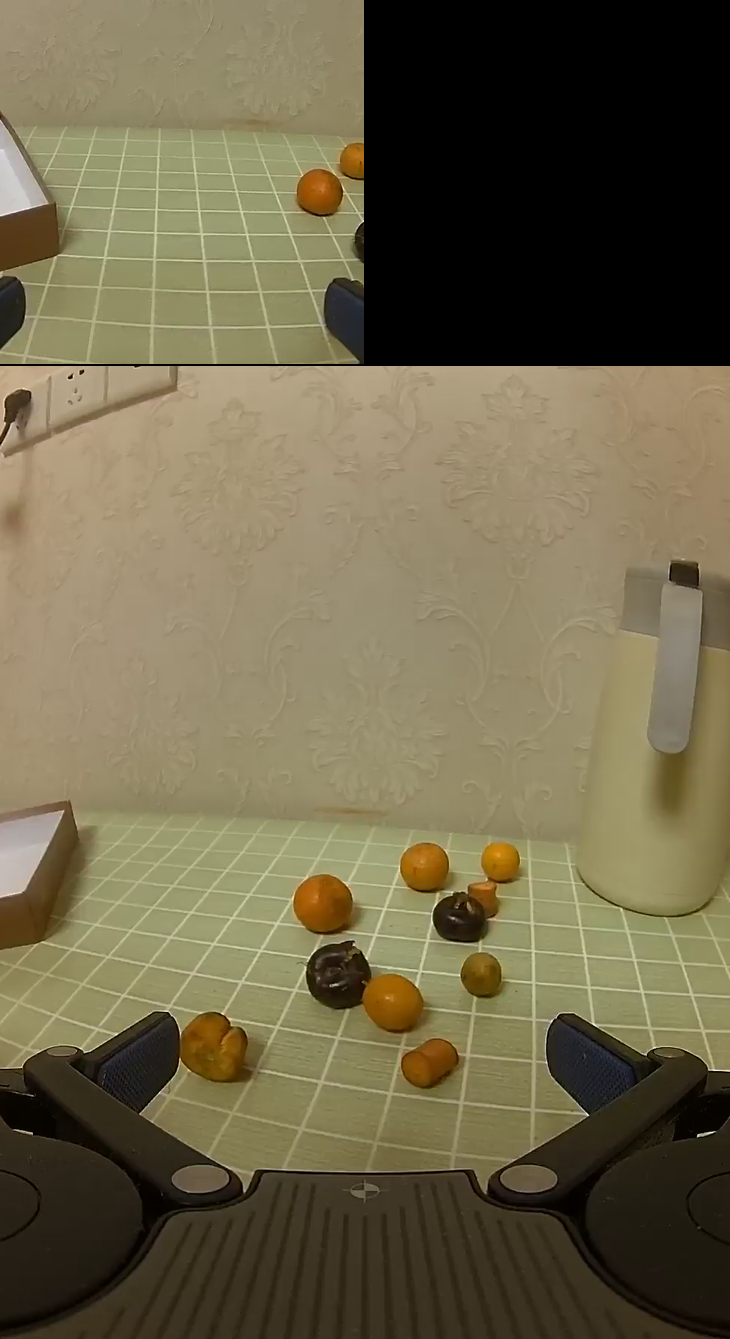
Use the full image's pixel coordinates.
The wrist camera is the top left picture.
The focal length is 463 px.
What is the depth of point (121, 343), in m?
0.262
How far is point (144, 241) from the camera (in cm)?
35.6
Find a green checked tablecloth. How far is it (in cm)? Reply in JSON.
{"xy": [188, 246], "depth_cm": 35.2}
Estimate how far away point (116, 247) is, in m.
0.348
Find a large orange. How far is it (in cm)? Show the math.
Location: (319, 191)
Endpoints: (320, 168), (320, 216)
Span in the image = 216 − 168 = 48 px
Physical span ≈ 4.2 cm
Distance = focal length × physical span ÷ span in the image = 463 × 4.2 ÷ 48 = 40.5 cm
